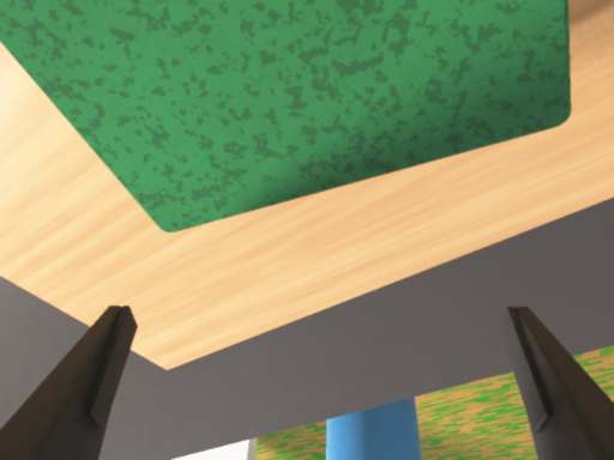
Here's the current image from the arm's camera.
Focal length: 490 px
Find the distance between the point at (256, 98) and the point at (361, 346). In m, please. My estimate is 0.162 m.
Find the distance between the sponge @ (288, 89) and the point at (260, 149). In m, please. My estimate is 0.016 m.
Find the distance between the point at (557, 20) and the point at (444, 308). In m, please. My estimate is 0.143 m.
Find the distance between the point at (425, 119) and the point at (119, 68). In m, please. My estimate is 0.063 m.
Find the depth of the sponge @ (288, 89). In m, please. It's roughly 0.098 m from the lens.
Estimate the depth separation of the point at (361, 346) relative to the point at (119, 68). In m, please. 0.138 m, approximately.
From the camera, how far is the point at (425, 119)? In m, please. It's roughly 0.102 m from the lens.
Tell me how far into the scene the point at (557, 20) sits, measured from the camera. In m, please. The camera is 0.087 m from the point at (557, 20).
